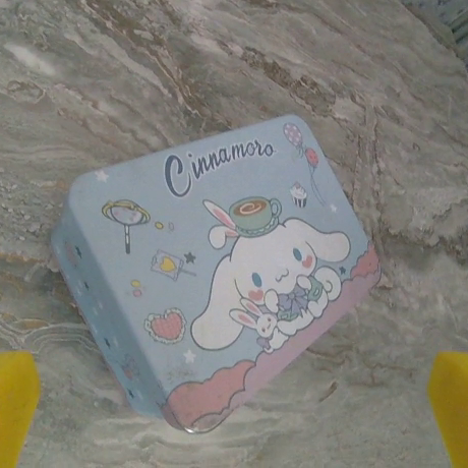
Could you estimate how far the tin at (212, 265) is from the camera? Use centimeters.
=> 20.1 cm.
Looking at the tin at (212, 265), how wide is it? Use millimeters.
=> 128 mm.
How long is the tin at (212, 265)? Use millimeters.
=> 181 mm.
